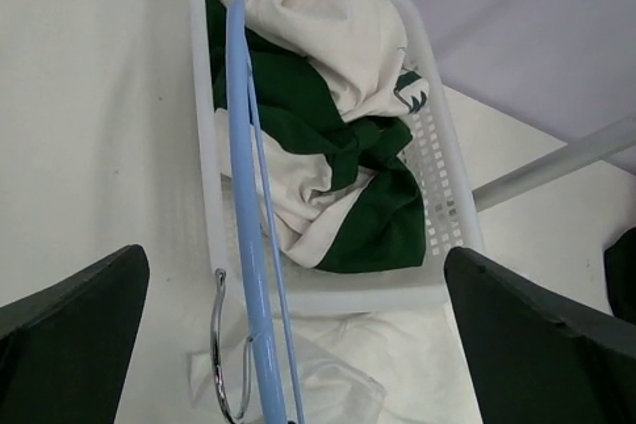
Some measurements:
L/R offset to the basket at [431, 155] from the tips? Tell me briefly.
Answer: 13 centimetres right, approximately.
How far forward along the gripper's pointing direction does the basket sit relative to the gripper's fingertips? Tell me briefly.
Answer: 29 centimetres along the approach axis.
